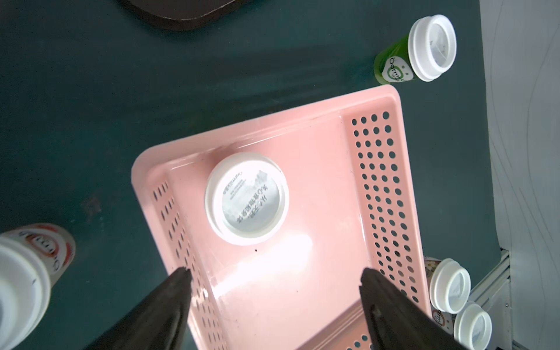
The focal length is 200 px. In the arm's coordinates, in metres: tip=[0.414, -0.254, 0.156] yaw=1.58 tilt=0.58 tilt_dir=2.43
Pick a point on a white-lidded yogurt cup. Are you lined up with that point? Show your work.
White-lidded yogurt cup: at (248, 194)
Spot straight below the gripper: (245, 235)
Gap right in the image ≈ 0.003 m
Gap up in the image ≈ 0.029 m
Image right, in the arm's axes = (cos(yaw), sin(yaw)) = (cos(1.58), sin(1.58)) = (-0.009, 1.000)
Image up, in the arm's axes = (-sin(yaw), cos(yaw)) = (-1.000, -0.009)
Move = gap right × image right + gap up × image up = 0.003 × (-0.009, 1.000) + 0.029 × (-1.000, -0.009) = (-0.029, 0.003) m
Goal = tip + move = (0.414, -0.254) + (-0.029, 0.003) = (0.385, -0.251) m
Distance to move = √((-0.029)² + 0.003²) = 0.029 m
Lined up (within 0.02 m)? 0.029 ≥ 0.02, so no
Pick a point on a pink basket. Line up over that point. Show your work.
Pink basket: at (277, 293)
Spot straight below the gripper: (245, 235)
Gap right in the image ≈ 0.061 m
Gap up in the image ≈ -0.107 m
Image right, in the arm's axes = (cos(yaw), sin(yaw)) = (cos(1.58), sin(1.58)) = (-0.009, 1.000)
Image up, in the arm's axes = (-sin(yaw), cos(yaw)) = (-1.000, -0.009)
Move = gap right × image right + gap up × image up = 0.061 × (-0.009, 1.000) + (-0.107) × (-1.000, -0.009) = (0.106, 0.062) m
Goal = tip + move = (0.414, -0.254) + (0.106, 0.062) = (0.520, -0.192) m
Distance to move = √(0.106² + 0.062²) = 0.123 m
Lined up already (within 0.02 m)? 0.123 ≥ 0.02, so no
